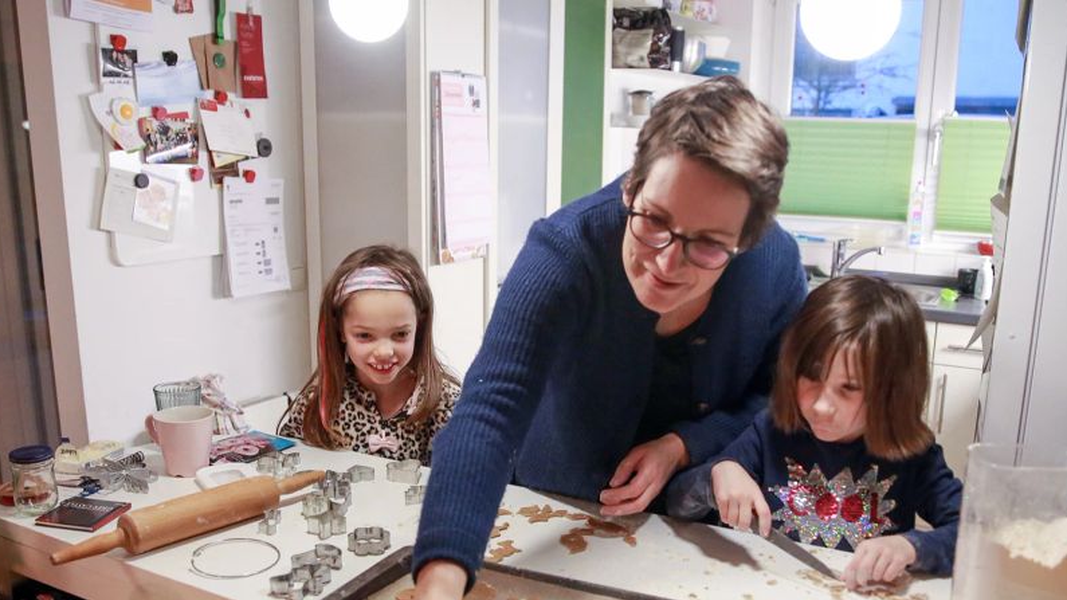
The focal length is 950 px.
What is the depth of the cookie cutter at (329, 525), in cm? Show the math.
Edge pixels: (307, 531), (346, 519)
Physical span across the view ≈ 5.4 cm
Span in pixels = √((346 - 307)² + (531 - 519)²) = 41 px
Depth = focal length · physical span / span in pixels = 950 · 5.4 / 41 = 125.1 cm
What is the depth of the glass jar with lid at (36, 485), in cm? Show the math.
Edge pixels: (29, 445), (35, 516)
Physical span across the view ≈ 10.0 cm
Span in pixels = √((35 - 29)² + (516 - 445)²) = 71 px
Depth = focal length · physical span / span in pixels = 950 · 10.0 / 71 = 133.8 cm
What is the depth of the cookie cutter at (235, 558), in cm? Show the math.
Edge pixels: (189, 558), (281, 558)
Physical span across the view ≈ 11.7 cm
Span in pixels = 281 - 189 = 92 px
Depth = focal length · physical span / span in pixels = 950 · 11.7 / 92 = 120.8 cm
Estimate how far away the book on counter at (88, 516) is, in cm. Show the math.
Edge pixels: (35, 524), (131, 504)
Physical span across the view ≈ 13.5 cm
Span in pixels = √((131 - 35)² + (524 - 504)²) = 98 px
Depth = focal length · physical span / span in pixels = 950 · 13.5 / 98 = 130.9 cm
